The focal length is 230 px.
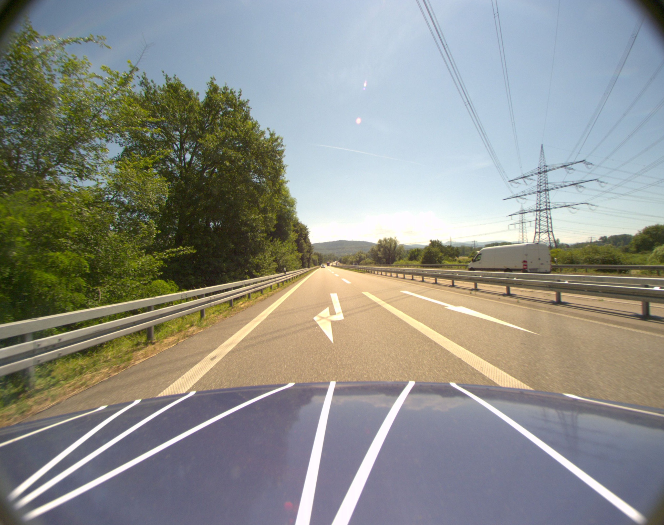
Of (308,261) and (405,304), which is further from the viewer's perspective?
(308,261)

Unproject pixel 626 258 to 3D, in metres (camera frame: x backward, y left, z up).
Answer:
(-32.37, -40.65, 0.86)

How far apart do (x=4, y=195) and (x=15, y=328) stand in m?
3.35

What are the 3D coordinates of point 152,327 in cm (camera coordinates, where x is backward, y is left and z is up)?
(-478, 370, -128)

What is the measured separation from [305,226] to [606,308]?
6742 cm

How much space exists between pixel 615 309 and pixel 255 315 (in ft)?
36.0

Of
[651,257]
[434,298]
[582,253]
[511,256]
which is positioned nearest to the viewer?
[434,298]

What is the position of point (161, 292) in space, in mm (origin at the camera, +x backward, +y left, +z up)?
(-7626, 5627, -898)

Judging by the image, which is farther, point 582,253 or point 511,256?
point 511,256

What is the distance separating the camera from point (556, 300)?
7.49m

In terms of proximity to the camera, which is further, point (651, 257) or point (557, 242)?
point (651, 257)

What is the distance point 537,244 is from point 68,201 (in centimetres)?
2208

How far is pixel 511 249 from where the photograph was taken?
58.0 feet

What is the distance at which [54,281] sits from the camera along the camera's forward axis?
4545 millimetres

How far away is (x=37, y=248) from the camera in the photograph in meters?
4.51

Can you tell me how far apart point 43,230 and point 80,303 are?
6.51ft

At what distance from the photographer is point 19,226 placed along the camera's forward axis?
3.45 metres

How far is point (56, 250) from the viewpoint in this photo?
4.81 metres

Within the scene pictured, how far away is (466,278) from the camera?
12615 millimetres

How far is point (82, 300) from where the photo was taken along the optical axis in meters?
5.67

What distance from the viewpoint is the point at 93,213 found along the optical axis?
21.5 ft

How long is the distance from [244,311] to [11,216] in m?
5.73

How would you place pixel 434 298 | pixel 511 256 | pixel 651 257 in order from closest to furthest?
pixel 434 298 < pixel 511 256 < pixel 651 257
